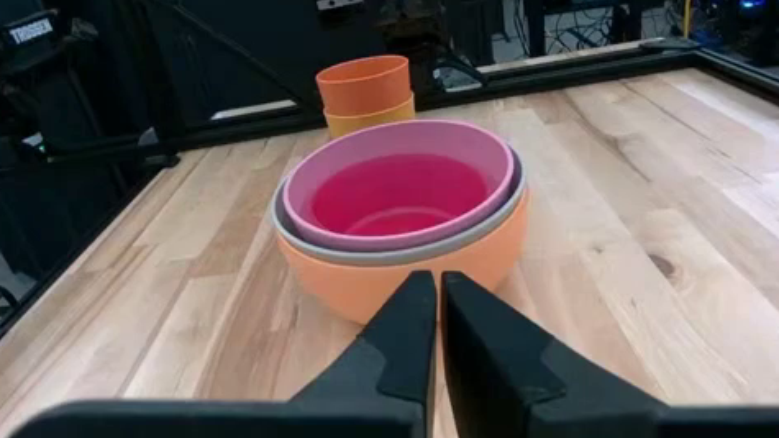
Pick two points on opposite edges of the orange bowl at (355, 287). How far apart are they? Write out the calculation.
Real size: about 13.7 cm
Opposite edges: (301, 282), (522, 243)
Apparent size = sqrt((522 - 301)^2 + (282 - 243)^2) = 224 px
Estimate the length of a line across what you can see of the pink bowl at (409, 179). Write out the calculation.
Real size: about 14.5 cm
Opposite edges: (285, 208), (512, 163)
Apparent size = sqrt((512 - 285)^2 + (208 - 163)^2) = 231 px
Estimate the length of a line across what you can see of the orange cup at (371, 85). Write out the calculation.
Real size: about 7.5 cm
Opposite edges: (322, 93), (409, 79)
Apparent size = sqrt((409 - 322)^2 + (93 - 79)^2) = 88 px
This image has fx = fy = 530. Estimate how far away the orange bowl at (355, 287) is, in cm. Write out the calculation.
Depth = focal length * real size / apparent size = 530 * 13.7 / 224 = 32.4 cm
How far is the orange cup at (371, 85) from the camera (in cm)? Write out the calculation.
Depth = focal length * real size / apparent size = 530 * 7.5 / 88 = 45.2 cm
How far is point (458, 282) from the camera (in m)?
0.098
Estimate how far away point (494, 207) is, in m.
0.299
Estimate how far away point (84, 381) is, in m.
0.352
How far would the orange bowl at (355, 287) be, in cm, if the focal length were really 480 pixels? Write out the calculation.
Depth = focal length * real size / apparent size = 480 * 13.7 / 224 = 29.4 cm
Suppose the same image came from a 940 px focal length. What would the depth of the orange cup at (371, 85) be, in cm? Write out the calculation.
Depth = focal length * real size / apparent size = 940 * 7.5 / 88 = 80.1 cm
